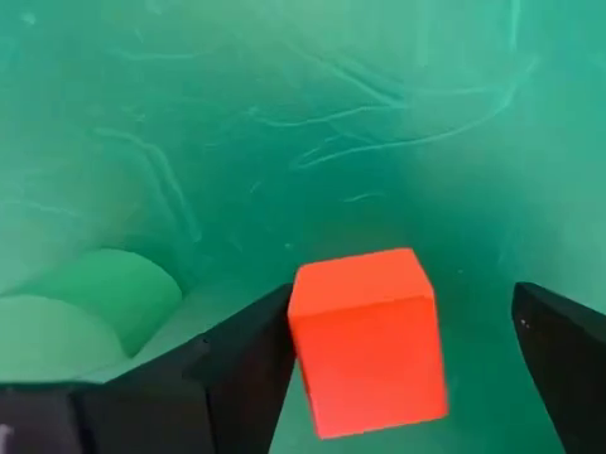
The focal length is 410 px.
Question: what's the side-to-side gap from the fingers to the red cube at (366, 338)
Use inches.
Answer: 0.4 in to the left

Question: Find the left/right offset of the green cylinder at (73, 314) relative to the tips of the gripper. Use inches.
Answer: 2.5 in to the left

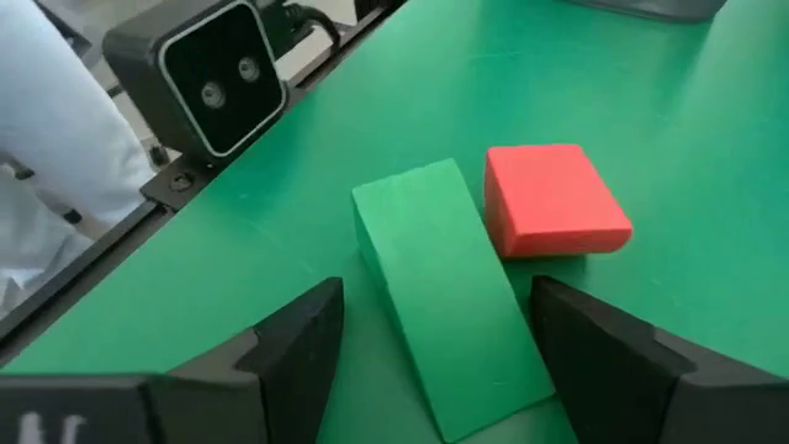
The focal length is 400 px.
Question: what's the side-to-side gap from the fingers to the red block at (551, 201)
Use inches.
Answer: 1.2 in to the right

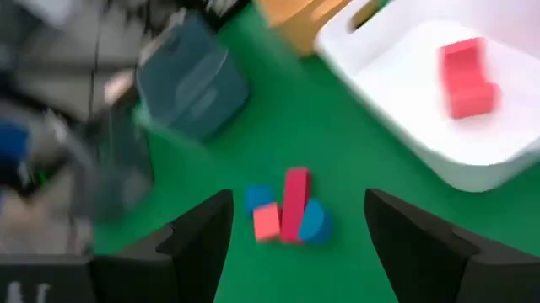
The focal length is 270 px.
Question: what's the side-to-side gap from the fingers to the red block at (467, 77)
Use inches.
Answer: 6.1 in to the right

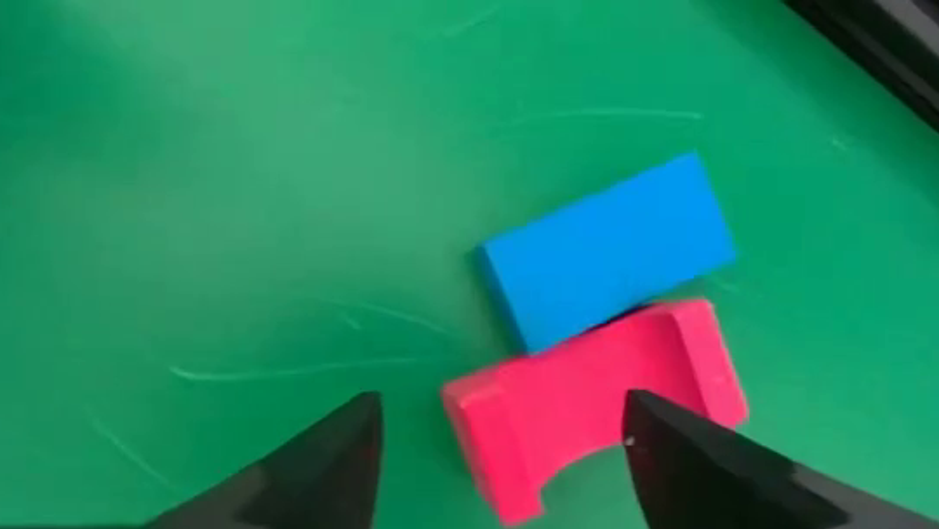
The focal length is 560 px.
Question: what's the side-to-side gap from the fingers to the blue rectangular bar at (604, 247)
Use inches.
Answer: 1.1 in to the right

